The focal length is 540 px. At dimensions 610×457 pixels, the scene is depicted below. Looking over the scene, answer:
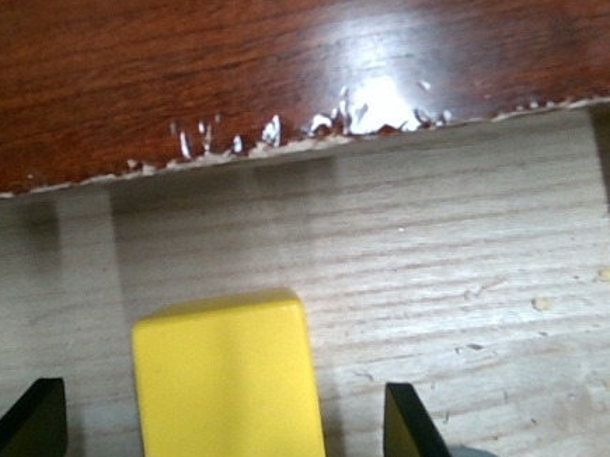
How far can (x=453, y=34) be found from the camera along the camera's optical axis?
0.397 feet

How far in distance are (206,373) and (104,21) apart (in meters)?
0.095

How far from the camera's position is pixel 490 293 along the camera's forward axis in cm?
20.6

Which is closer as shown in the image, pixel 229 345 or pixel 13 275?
pixel 229 345

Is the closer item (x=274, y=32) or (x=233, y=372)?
(x=274, y=32)

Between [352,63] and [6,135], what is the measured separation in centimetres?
7.8

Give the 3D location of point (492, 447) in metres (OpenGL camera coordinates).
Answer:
(0.068, -0.079, -0.206)

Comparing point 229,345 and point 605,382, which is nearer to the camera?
point 229,345

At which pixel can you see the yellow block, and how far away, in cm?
[229, 393], 15.1 cm

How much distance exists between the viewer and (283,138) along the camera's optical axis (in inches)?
4.58

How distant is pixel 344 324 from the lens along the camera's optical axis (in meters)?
0.202

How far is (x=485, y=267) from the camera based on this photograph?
0.206m

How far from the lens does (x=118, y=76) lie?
115mm

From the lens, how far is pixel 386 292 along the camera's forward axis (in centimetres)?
20.3

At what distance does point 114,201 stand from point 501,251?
0.145 m

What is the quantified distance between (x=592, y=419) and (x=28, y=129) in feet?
0.694

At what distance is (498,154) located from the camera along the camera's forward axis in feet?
0.680

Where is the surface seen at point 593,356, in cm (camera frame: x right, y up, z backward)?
(10.6, -4.7, -20.9)
